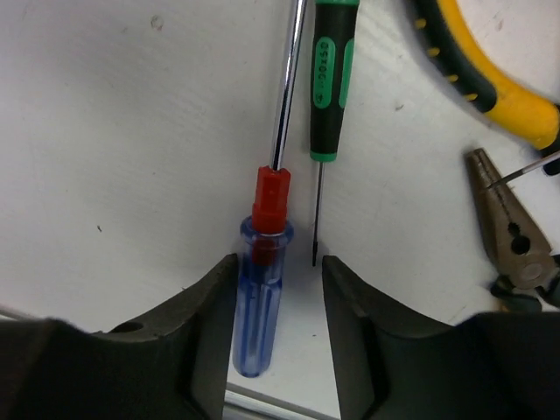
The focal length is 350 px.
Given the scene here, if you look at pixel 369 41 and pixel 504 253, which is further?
pixel 504 253

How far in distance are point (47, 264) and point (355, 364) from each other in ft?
0.461

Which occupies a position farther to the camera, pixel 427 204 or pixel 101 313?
pixel 101 313

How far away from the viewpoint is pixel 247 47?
0.371 ft

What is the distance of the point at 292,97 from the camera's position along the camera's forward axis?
120 millimetres

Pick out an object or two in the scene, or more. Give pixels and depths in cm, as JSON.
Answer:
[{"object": "blue screwdriver", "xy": [259, 298], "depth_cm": 14.3}, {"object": "green-black screwdriver", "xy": [330, 69], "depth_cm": 10.6}]

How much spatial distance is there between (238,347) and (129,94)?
0.115m

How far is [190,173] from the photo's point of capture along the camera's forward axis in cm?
13.2

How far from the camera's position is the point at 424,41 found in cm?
10.9

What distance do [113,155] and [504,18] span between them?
143 mm

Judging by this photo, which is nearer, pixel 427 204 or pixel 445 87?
pixel 445 87

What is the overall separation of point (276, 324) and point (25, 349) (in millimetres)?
143

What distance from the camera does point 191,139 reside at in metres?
0.126

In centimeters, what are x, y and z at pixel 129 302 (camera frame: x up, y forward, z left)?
(-4.2, 16.0, 7.2)

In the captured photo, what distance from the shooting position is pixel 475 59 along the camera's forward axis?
0.106 metres

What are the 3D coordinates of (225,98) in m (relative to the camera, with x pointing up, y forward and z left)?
(0.040, 0.120, 0.021)

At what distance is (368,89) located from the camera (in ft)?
0.393

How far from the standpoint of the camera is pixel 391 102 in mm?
122
